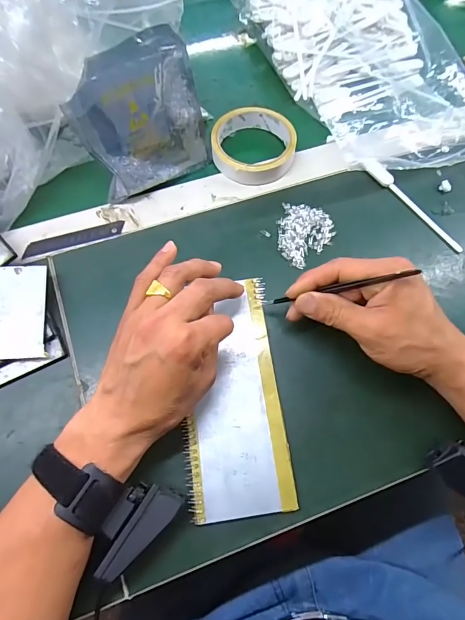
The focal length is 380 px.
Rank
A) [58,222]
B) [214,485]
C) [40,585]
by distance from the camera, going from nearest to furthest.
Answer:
[40,585] → [214,485] → [58,222]

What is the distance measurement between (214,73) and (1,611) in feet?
1.775

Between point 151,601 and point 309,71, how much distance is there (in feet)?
2.083

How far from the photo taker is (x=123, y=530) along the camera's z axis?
0.264 metres

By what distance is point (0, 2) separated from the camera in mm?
273

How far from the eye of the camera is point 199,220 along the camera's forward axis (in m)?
0.393

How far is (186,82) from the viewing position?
35.5 centimetres

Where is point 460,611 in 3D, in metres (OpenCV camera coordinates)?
(0.246, 0.325, 0.409)

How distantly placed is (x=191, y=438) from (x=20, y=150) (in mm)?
306

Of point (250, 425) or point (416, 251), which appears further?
point (416, 251)

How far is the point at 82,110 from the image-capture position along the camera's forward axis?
1.090ft

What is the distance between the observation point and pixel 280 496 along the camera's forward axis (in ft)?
0.991

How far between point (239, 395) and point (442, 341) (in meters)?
0.166

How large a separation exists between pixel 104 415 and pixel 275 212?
0.839 ft

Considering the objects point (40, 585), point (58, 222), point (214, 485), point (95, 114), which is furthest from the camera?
point (58, 222)

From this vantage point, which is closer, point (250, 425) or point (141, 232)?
point (250, 425)

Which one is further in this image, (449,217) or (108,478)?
(449,217)

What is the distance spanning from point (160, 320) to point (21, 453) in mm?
173

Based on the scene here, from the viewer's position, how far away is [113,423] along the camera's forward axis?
0.263 meters

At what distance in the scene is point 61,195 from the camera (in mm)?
408

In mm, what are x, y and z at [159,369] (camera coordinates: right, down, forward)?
(-49, 40, 253)

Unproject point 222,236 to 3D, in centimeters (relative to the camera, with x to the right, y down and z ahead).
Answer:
(-1.0, -7.4, 38.2)

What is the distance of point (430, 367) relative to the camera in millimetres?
288
